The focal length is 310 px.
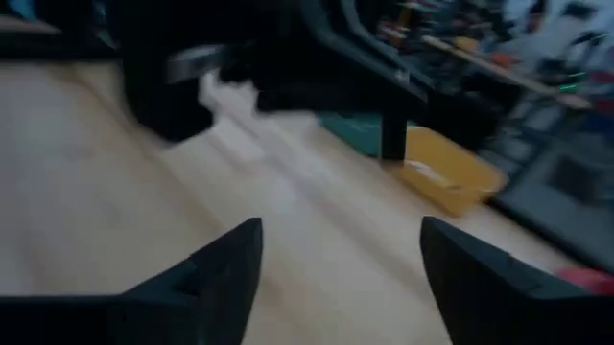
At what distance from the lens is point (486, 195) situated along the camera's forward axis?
1.388 ft

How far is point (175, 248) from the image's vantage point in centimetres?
26.5

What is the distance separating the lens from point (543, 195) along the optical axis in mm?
2586

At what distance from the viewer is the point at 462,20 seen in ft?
10.751

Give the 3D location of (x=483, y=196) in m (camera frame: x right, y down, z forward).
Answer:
(0.236, 0.031, 0.423)

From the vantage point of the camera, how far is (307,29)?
14.1 centimetres

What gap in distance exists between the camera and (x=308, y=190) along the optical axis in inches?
15.02

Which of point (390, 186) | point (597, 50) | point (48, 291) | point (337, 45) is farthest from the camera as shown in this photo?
point (597, 50)

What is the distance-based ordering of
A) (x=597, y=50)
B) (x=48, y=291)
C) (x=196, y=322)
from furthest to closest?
(x=597, y=50)
(x=48, y=291)
(x=196, y=322)

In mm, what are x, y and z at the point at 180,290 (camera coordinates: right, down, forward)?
(-25, 22, 59)

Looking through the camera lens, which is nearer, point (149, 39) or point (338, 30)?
point (149, 39)

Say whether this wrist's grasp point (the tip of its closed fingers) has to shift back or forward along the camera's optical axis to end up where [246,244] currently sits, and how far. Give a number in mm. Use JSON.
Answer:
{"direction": "back", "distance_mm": 27}

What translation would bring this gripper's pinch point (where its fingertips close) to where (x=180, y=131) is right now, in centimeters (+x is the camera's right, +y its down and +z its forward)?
(-6.1, -3.5, 1.4)

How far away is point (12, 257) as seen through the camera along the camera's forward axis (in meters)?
0.221

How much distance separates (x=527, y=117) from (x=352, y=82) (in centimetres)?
376.6

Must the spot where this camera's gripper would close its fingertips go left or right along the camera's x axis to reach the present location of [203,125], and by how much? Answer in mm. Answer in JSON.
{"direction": "left", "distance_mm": 57}

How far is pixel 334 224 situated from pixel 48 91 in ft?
1.285

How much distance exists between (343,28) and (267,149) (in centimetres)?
28.7

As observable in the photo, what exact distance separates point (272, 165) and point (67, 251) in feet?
0.743

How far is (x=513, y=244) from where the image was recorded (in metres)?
0.414

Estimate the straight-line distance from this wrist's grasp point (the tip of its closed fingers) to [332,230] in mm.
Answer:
233

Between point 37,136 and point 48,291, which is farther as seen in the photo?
point 37,136

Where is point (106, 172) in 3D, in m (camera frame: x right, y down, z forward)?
(-0.204, -0.002, 0.310)

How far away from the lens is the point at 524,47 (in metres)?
3.243

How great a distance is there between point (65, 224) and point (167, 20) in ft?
0.773

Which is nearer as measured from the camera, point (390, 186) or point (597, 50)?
point (390, 186)

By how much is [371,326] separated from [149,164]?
27.5cm
